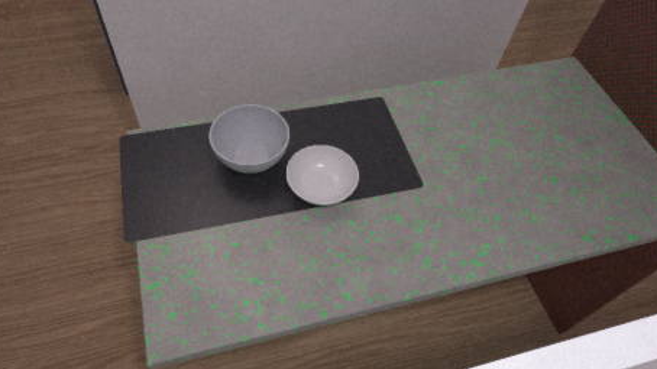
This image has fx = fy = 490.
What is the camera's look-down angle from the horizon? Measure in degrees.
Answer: 55 deg.
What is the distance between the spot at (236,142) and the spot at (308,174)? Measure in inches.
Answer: 7 inches.
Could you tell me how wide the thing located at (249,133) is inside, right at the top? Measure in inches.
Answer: 6 inches.
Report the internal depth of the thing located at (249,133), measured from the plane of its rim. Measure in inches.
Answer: 3 inches.
